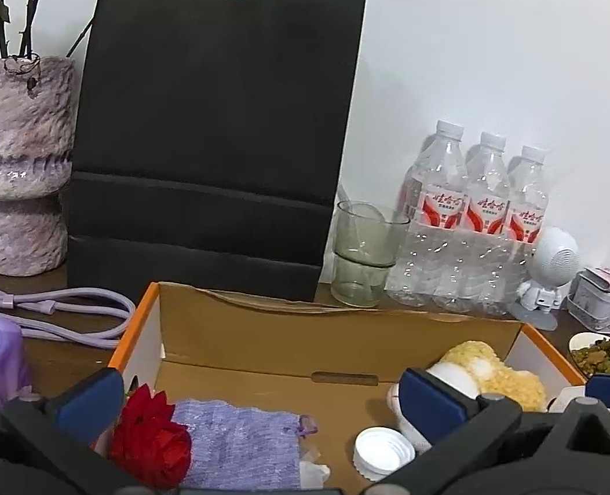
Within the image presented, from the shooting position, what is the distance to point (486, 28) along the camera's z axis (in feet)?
1.524

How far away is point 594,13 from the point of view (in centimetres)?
45.9

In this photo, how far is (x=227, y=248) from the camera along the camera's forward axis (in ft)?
1.350

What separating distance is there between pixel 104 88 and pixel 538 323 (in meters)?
0.598

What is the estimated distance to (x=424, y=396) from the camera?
4.82 inches

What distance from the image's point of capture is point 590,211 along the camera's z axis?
0.568 m

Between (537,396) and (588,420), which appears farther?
(537,396)

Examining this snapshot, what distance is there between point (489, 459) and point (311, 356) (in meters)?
0.275

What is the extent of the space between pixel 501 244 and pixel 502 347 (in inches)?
7.21

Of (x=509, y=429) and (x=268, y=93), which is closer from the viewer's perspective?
(x=509, y=429)

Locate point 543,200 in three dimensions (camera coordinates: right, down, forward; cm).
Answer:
(30.9, -6.2, 49.8)

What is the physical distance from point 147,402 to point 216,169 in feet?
0.783

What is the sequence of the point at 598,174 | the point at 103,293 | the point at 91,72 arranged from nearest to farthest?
the point at 91,72 → the point at 103,293 → the point at 598,174

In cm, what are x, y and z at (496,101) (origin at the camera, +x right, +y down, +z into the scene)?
(24.9, -18.9, 49.9)

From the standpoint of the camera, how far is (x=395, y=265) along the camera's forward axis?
512 millimetres

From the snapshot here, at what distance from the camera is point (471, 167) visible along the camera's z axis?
1.654 feet

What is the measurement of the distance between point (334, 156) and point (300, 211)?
6.1 centimetres

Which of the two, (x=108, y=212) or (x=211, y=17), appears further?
(x=108, y=212)

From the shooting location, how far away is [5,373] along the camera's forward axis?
0.665 feet

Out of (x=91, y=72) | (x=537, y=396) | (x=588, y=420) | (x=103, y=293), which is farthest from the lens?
(x=103, y=293)

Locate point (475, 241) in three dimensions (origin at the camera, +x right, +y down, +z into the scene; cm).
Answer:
(21.1, -0.8, 50.6)

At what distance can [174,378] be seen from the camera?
0.315 metres

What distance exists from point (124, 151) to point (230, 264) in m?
0.149
